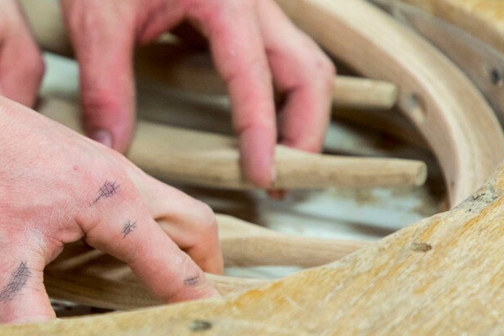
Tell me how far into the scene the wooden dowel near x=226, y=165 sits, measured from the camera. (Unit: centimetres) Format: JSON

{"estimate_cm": 84.0}

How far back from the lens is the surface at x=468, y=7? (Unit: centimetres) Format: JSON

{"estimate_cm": 86.1}

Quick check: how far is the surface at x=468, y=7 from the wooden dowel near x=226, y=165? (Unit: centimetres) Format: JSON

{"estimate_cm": 15.6}

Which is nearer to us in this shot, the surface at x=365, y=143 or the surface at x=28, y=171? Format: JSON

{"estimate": "surface at x=28, y=171"}

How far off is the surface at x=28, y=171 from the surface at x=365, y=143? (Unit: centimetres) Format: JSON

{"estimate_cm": 30.2}

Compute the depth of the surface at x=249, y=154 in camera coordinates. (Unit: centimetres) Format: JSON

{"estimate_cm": 82.6}

